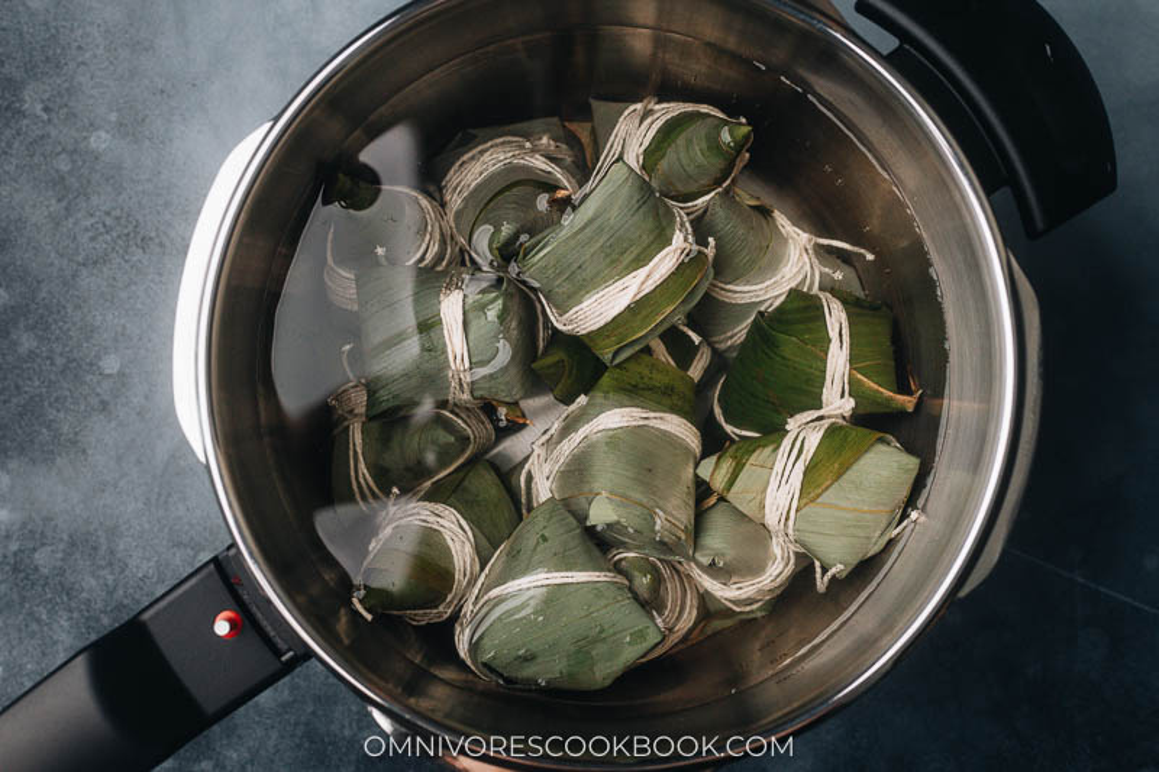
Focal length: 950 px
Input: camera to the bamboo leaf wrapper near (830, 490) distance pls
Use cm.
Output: 31.9 centimeters.
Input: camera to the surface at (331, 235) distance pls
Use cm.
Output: 35.0 centimeters.
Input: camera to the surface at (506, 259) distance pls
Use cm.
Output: 33.8 centimeters.
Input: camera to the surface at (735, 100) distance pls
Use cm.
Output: 36.5 centimeters.
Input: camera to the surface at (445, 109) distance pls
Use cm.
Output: 36.1 centimeters.
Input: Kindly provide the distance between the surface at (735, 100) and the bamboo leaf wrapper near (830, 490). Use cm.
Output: 15.3 centimeters.
